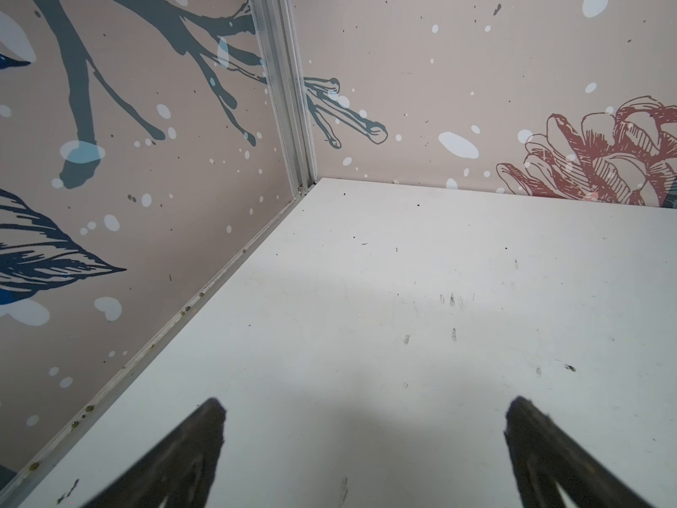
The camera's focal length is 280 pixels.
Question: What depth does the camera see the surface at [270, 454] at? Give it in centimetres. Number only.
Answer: 19.0

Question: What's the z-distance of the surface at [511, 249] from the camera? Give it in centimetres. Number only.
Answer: 30.4

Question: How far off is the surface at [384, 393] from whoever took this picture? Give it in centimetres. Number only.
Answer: 20.8

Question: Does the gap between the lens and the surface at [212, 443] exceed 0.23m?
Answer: nope

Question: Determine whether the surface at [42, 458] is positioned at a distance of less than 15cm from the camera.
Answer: nope

